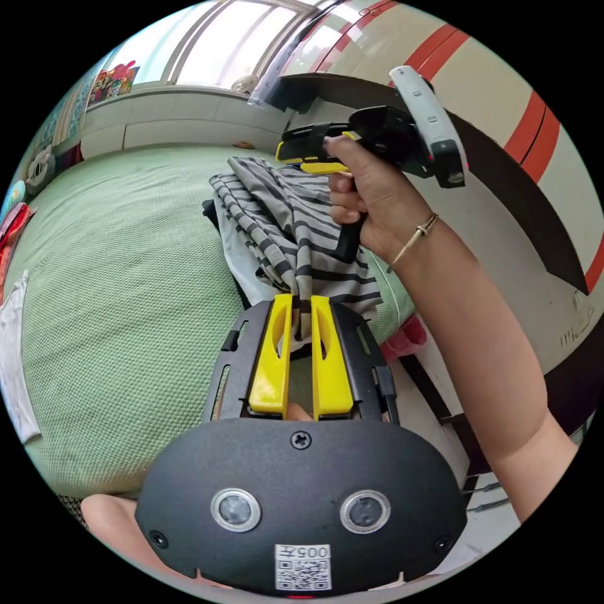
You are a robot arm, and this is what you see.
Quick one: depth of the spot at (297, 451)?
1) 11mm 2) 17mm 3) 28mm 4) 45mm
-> 4
